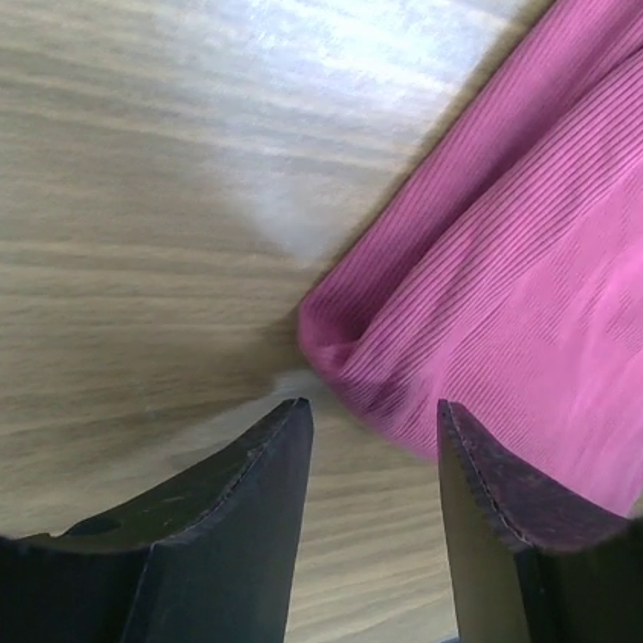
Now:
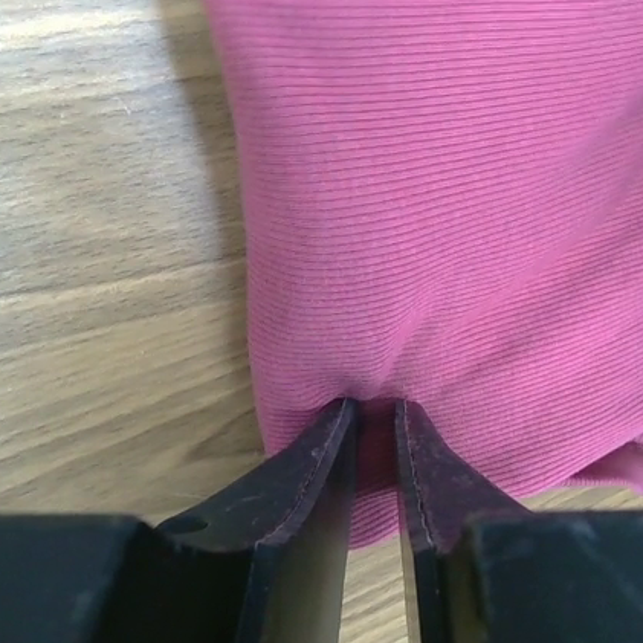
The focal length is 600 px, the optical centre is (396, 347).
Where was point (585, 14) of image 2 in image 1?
out of view
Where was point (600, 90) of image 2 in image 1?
out of view
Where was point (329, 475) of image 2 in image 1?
on the gripper
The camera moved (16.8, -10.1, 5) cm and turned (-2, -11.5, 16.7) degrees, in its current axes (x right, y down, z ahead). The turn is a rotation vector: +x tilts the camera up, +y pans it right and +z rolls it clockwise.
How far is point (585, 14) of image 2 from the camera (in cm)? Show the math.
In image 1: out of view, so can't triangulate
Depth ~ 13.6 cm
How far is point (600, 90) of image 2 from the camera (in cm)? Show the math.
In image 1: out of view, so can't triangulate
Depth ~ 14.8 cm
